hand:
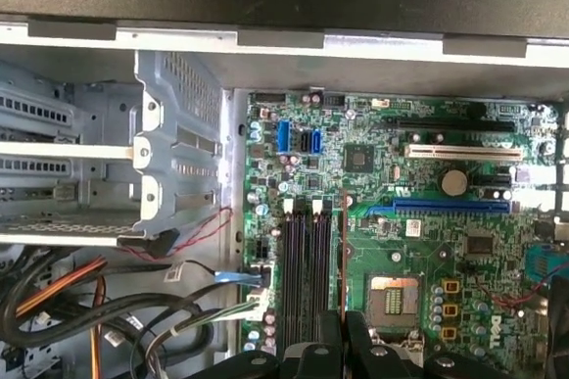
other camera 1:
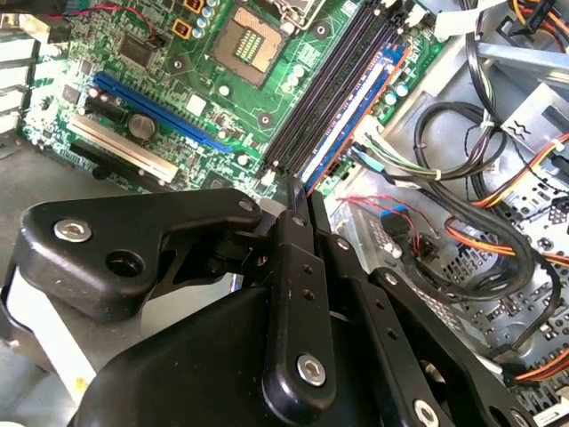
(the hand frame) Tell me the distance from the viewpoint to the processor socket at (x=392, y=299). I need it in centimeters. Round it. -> 31
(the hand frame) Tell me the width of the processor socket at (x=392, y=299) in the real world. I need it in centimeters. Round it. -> 4
